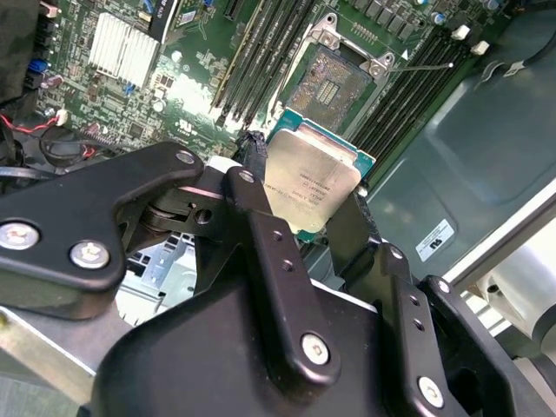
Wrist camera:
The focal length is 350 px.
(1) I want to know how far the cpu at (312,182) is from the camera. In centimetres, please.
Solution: 15.1 cm.
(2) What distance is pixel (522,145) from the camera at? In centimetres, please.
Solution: 20.4 cm.
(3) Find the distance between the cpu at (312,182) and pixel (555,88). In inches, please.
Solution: 6.6 in.
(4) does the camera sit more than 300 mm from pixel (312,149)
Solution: No.
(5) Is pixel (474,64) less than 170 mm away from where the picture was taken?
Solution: No.
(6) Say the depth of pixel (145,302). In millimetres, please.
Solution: 316 mm.
